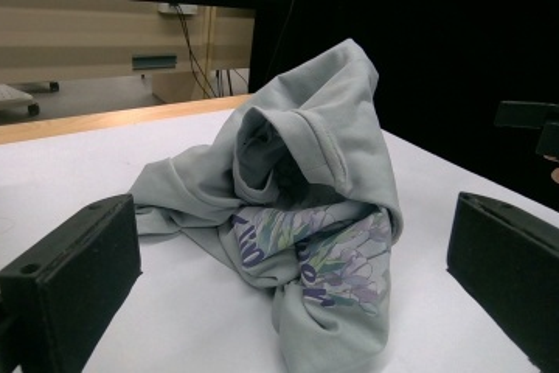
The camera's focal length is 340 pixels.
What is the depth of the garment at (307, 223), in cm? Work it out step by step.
Actual size: about 21.0 cm
Opposite edges: (232, 113), (386, 340)
Size in pixels = sqrt((386 - 232)^2 + (340 - 113)^2) = 274 px
Depth = focal length * actual size / size in pixels = 340 * 21.0 / 274 = 26.1 cm
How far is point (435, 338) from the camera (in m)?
0.262
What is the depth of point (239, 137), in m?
0.253
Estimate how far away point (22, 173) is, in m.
0.350
